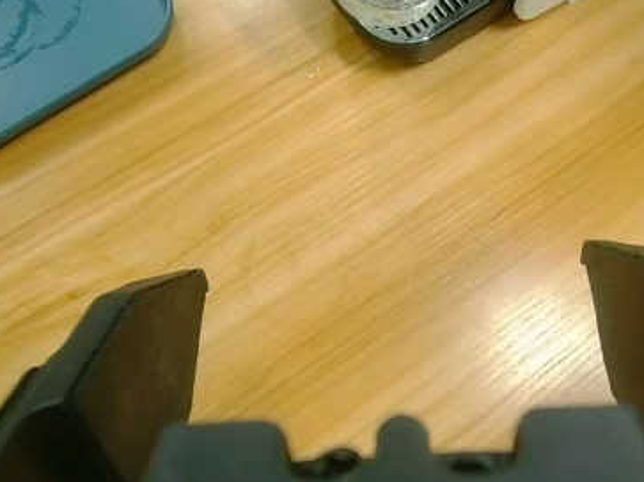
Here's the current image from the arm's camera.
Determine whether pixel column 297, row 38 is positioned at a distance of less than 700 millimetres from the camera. Yes.
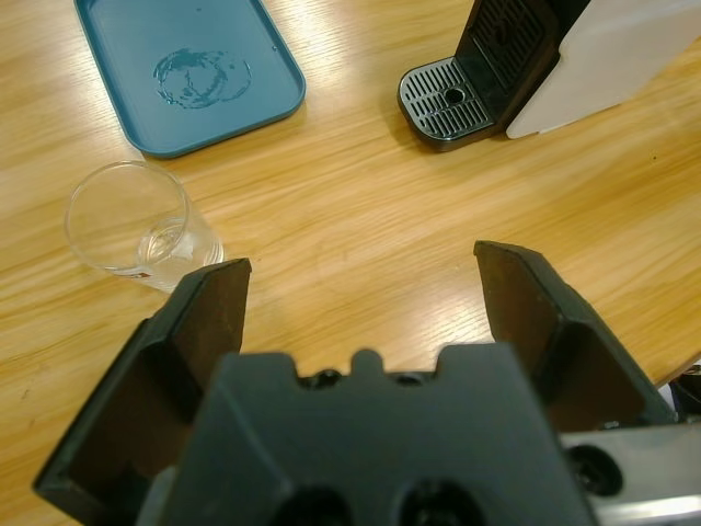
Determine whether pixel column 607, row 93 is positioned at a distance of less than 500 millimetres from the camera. Yes.
